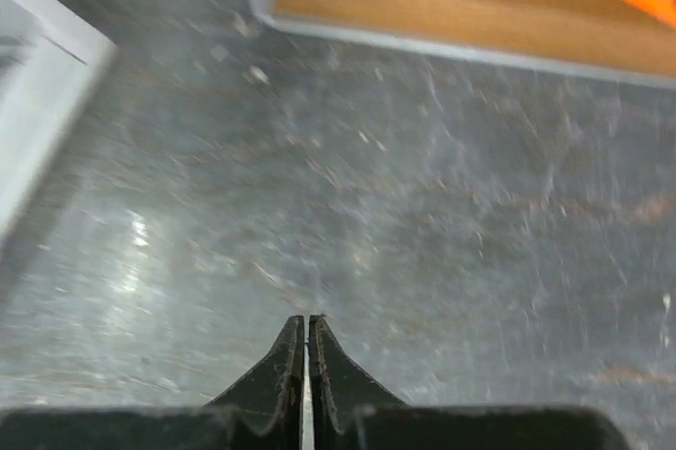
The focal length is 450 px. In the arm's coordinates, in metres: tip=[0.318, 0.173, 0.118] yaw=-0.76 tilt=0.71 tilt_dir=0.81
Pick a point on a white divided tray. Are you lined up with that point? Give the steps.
White divided tray: at (29, 62)
Where the gripper would land if lowered vertically: (306, 273)
Error right in the image ~ -0.119 m
Error up in the image ~ 0.103 m
Image right, in the arm's axes = (cos(yaw), sin(yaw)) = (cos(-0.76), sin(-0.76)) = (0.725, -0.689)
Image up, in the arm's axes = (-sin(yaw), cos(yaw)) = (0.689, 0.725)
Move = error right * image right + error up * image up = -0.119 * (0.725, -0.689) + 0.103 * (0.689, 0.725) = (-0.015, 0.157) m
Goal = tip + move = (0.318, 0.173) + (-0.015, 0.157) = (0.303, 0.330) m
Length of the move = sqrt((-0.015)**2 + 0.157**2) = 0.158 m
Lined up (within 0.02 m)? 0.158 >= 0.02, so no
